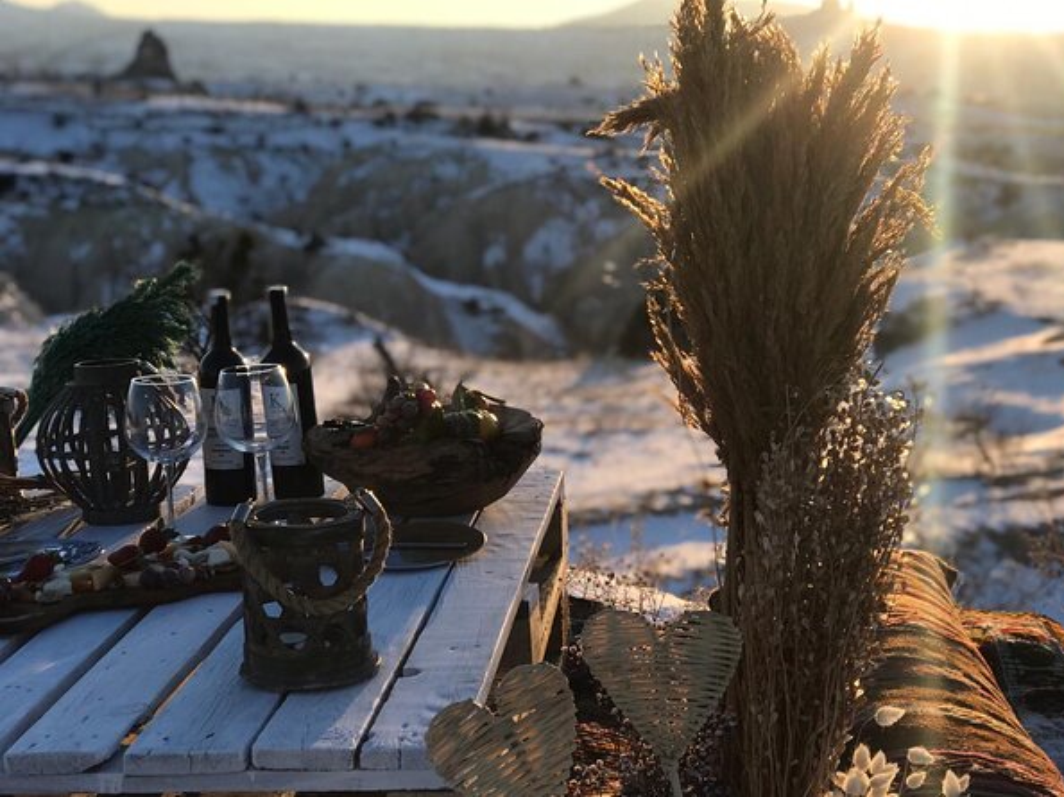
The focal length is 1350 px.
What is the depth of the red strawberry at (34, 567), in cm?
282.8
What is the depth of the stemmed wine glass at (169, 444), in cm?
299.8
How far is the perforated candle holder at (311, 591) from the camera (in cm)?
235.4
